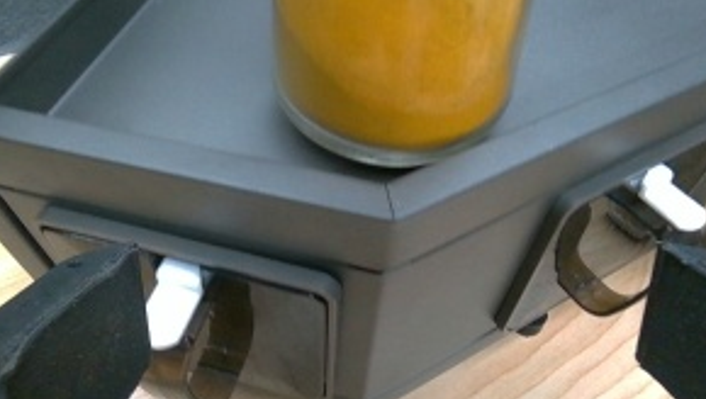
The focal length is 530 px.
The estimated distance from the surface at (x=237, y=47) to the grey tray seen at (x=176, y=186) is 0.09 metres.
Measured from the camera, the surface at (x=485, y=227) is 0.14 metres away.
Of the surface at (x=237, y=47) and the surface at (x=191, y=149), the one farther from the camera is the surface at (x=237, y=47).
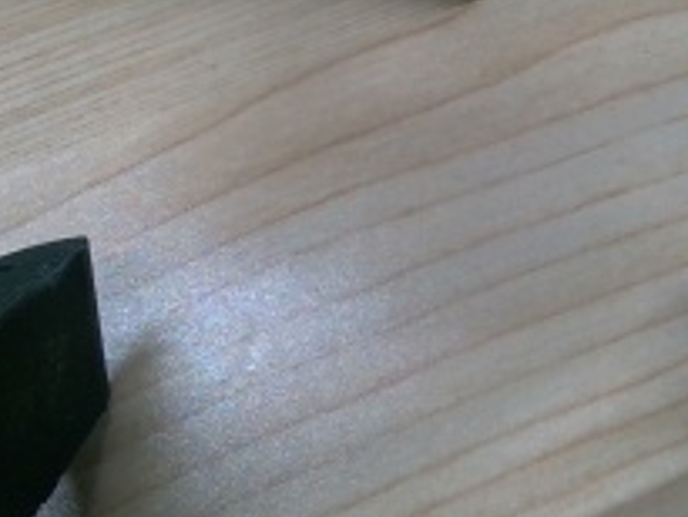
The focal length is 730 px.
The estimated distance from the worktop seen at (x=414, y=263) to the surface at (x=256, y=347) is 0.03 metres.
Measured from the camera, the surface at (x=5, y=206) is 0.15 metres away.
